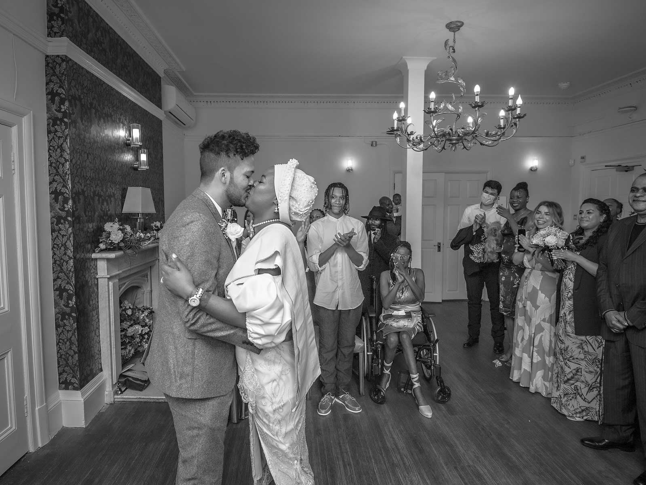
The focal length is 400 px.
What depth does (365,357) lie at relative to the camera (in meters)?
3.41

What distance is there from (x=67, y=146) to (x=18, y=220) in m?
0.61

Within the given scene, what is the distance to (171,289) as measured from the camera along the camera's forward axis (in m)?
1.27

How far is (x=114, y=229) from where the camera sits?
3203mm

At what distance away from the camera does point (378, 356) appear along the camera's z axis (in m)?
3.60

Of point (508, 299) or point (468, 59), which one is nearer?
point (508, 299)

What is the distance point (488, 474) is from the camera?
2.41 meters

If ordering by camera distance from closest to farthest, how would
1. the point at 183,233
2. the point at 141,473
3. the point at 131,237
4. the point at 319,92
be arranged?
the point at 183,233 < the point at 141,473 < the point at 131,237 < the point at 319,92

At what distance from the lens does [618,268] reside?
258cm

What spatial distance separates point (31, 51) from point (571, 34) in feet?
16.0

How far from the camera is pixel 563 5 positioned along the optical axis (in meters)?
3.65

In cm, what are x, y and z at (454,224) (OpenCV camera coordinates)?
(222, -31, 690)

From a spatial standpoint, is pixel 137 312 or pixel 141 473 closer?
pixel 141 473

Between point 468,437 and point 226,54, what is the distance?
4.51m

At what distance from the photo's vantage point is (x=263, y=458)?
1913mm

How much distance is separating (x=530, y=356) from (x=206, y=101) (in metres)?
5.71

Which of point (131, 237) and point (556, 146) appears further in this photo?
point (556, 146)

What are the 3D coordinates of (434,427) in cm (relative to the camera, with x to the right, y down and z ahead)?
(80, 134, 294)

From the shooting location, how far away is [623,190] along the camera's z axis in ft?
19.6

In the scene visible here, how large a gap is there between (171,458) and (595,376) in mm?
2982

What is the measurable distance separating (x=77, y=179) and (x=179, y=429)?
2.16 m

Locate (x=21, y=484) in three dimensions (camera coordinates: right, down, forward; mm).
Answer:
(-1710, 1368, 2217)

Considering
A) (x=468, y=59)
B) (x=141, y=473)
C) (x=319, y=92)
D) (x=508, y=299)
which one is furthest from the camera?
(x=319, y=92)
